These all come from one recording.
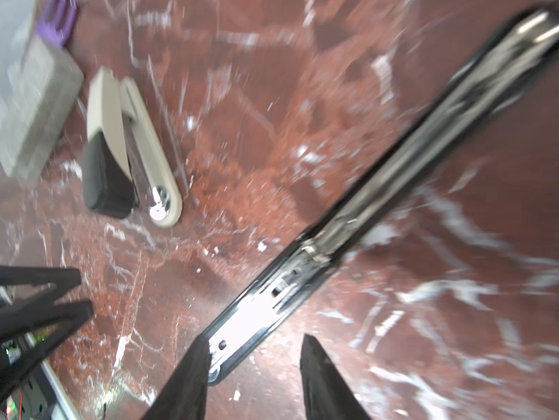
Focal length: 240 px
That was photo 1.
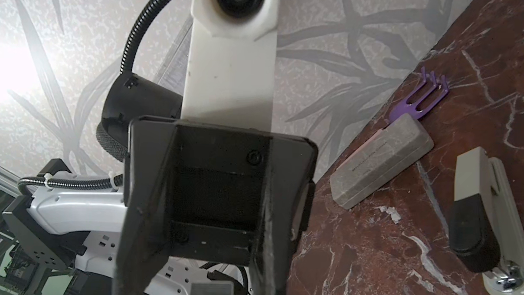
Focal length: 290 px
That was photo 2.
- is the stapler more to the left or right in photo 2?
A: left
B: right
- B
